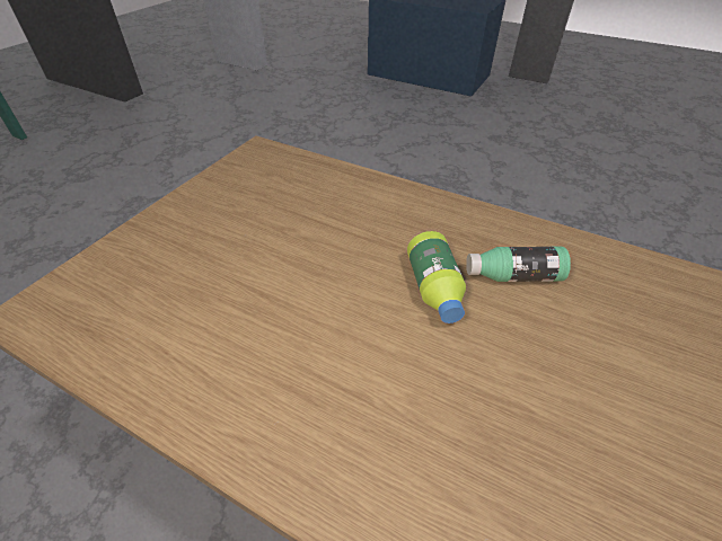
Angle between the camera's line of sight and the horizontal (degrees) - 45 degrees
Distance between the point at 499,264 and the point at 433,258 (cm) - 9 cm
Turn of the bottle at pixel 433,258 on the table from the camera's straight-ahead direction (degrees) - 9 degrees
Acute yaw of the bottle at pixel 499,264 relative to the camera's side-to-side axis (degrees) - 1 degree
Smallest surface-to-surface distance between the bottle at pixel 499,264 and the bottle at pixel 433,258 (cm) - 2 cm
